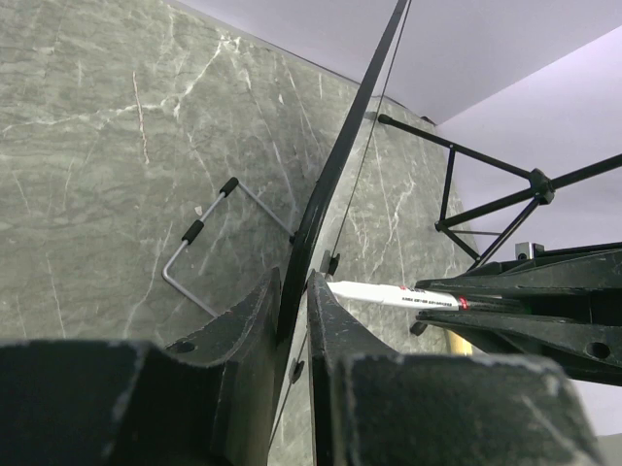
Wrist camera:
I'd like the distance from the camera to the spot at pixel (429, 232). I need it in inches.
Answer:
30.7 inches.
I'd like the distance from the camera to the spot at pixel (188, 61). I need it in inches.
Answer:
17.8 inches.
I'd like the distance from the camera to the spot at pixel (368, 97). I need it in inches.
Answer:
6.2 inches.
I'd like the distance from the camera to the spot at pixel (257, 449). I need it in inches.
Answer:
3.4 inches.
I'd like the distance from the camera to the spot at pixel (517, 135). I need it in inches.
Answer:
36.4 inches.
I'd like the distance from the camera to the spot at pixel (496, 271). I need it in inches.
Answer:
9.2 inches.
